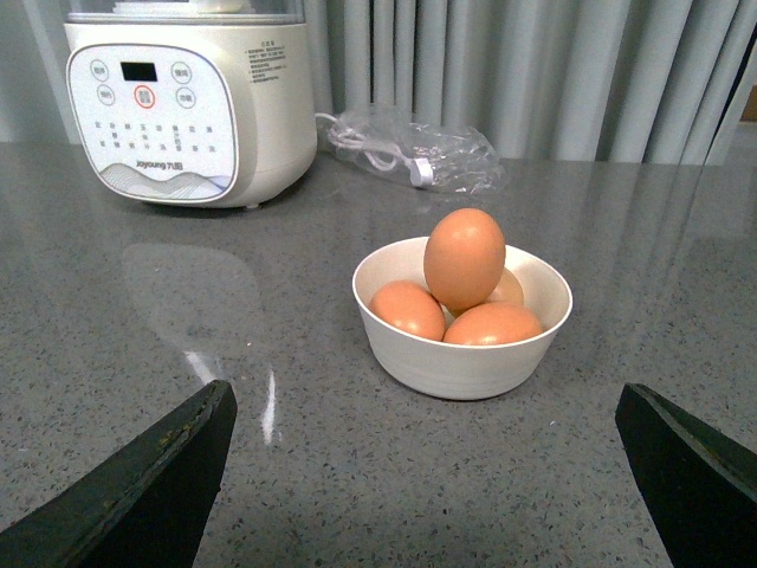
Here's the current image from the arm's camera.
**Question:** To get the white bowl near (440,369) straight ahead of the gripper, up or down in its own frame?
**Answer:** down

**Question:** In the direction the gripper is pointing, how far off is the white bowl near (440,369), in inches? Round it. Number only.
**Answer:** 4

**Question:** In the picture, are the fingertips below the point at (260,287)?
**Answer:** yes

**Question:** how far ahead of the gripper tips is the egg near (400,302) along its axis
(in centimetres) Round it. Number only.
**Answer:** 14

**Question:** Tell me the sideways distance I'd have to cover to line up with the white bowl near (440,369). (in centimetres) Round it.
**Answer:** 2 right

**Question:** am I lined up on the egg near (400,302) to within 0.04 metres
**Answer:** no

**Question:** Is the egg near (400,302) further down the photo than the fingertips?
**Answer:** no

